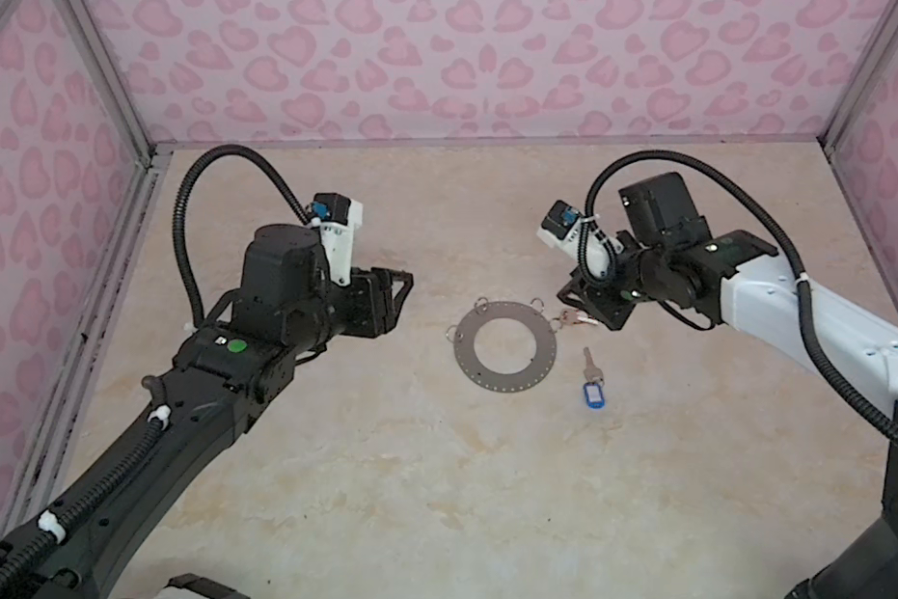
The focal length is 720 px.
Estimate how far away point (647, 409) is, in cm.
93.0
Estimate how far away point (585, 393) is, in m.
0.936
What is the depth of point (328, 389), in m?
0.953
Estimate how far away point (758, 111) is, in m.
1.217
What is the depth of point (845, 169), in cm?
123.8
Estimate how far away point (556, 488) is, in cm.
86.3
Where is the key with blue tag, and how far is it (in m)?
(594, 397), 0.929 m
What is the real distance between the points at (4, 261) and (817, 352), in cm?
91.2
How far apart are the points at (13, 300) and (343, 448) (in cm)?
47.0
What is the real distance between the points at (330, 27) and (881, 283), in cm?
90.8
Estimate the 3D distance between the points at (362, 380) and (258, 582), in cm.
26.4
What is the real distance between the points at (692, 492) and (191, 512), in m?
0.593
